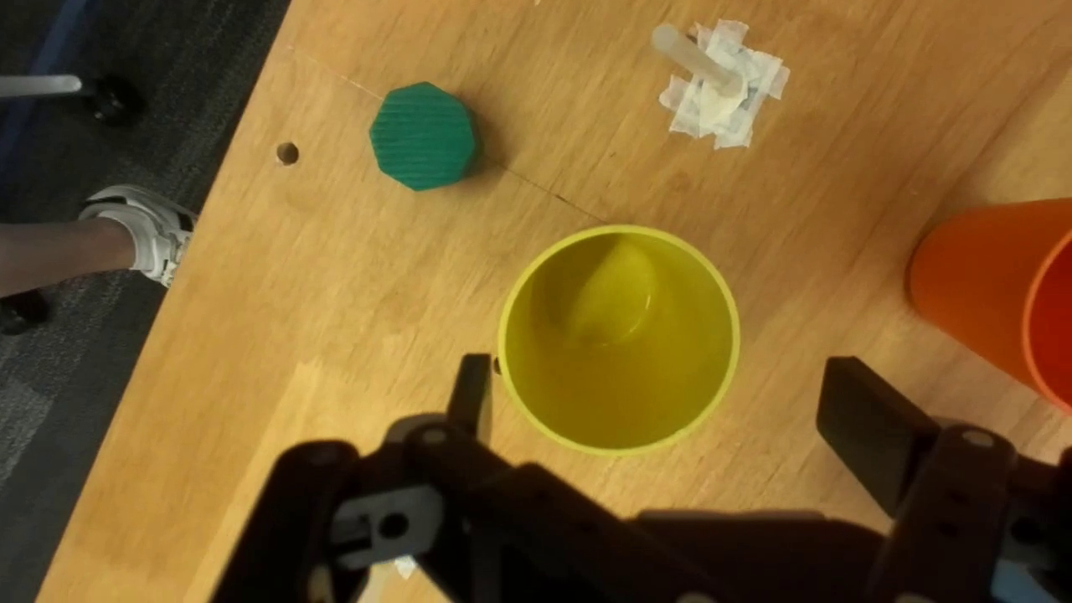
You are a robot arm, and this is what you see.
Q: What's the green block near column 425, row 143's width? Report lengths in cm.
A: 3.8 cm.
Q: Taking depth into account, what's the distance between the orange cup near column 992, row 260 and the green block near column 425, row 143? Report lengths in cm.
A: 20.6 cm.
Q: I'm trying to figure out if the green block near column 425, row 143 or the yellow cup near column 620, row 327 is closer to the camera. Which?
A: The green block.
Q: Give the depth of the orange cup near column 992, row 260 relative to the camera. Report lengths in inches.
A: 8.5 in.
